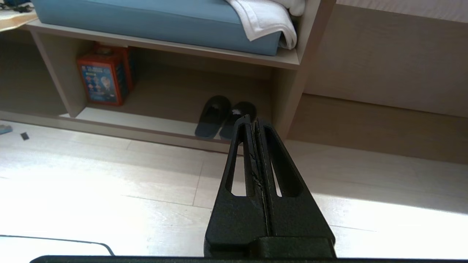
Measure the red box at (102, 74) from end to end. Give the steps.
Actual size ~ 21.2 cm
Edge pixels: (98, 52), (109, 104)
Apparent size = sqrt((109 - 98)**2 + (104 - 52)**2) = 53 px
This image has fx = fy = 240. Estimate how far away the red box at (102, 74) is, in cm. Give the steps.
Depth = focal length * actual size / apparent size = 240 * 21.2 / 53 = 96.0 cm
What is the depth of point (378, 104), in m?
1.359
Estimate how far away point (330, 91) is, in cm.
132.6
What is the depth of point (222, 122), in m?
0.999
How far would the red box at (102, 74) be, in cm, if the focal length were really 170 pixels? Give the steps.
Depth = focal length * actual size / apparent size = 170 * 21.2 / 53 = 68.0 cm
